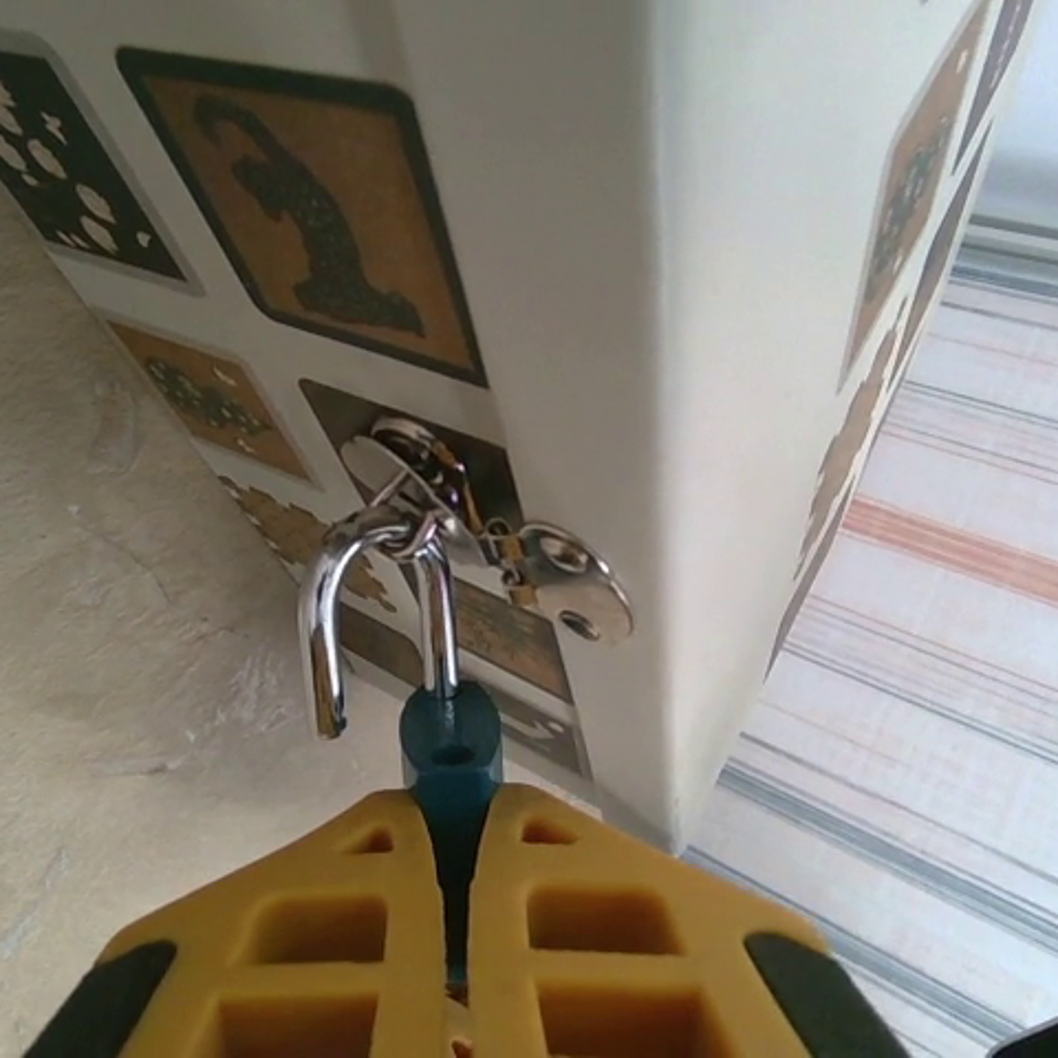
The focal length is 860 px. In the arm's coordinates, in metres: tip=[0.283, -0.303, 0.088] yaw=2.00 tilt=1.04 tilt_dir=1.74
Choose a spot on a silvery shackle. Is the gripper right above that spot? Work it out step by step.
Silvery shackle: at (437, 620)
Going straight down, the gripper lands at: (34, 601)
Gap right in the picture ≈ 0.011 m
Gap up in the picture ≈ 0.019 m (measured in the arm's xy plane; from this camera angle, the point appears below the landing spot)
Picture right, in the arm's axes = (cos(yaw), sin(yaw)) = (cos(2.00), sin(2.00)) = (-0.416, 0.909)
Picture up, in the arm's axes = (-sin(yaw), cos(yaw)) = (-0.909, -0.416)
Move = gap right · picture right + gap up · picture up = 0.011 · (-0.416, 0.909) + 0.019 · (-0.909, -0.416) = (-0.022, 0.002) m
Target = tip + move = (0.283, -0.303) + (-0.022, 0.002) = (0.261, -0.301) m
Distance to move = √((-0.022)² + 0.002²) = 0.022 m
Lined up (within 0.02 m)? 0.022 ≥ 0.02, so no
